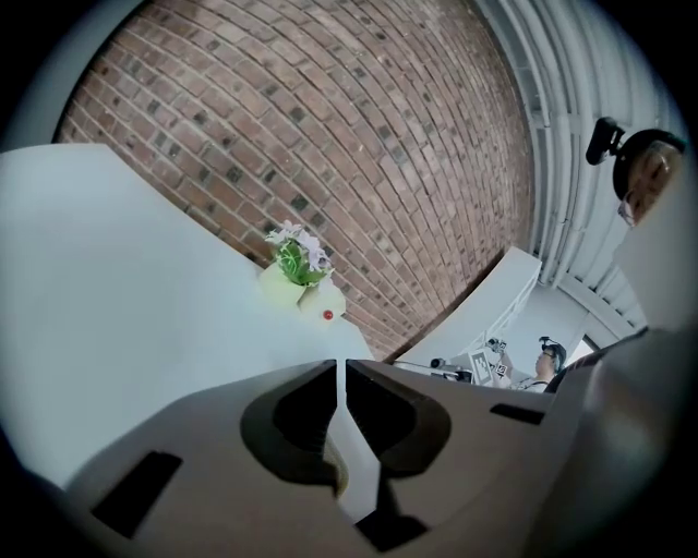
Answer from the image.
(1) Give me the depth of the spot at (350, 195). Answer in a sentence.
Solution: Measured from the camera, the spot at (350, 195) is 0.480 m away.
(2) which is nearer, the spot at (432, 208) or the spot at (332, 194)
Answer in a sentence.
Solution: When the spot at (432, 208) and the spot at (332, 194) are compared by distance to the camera, the closer is the spot at (332, 194).
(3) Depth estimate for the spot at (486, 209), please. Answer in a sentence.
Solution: The camera sees the spot at (486, 209) at a depth of 0.708 m.
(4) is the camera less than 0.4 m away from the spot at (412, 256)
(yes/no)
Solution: No.
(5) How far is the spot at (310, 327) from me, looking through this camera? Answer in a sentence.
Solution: From the lens, the spot at (310, 327) is about 0.457 m away.
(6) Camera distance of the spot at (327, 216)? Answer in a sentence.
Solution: Judging by eye, the spot at (327, 216) is 0.493 m from the camera.
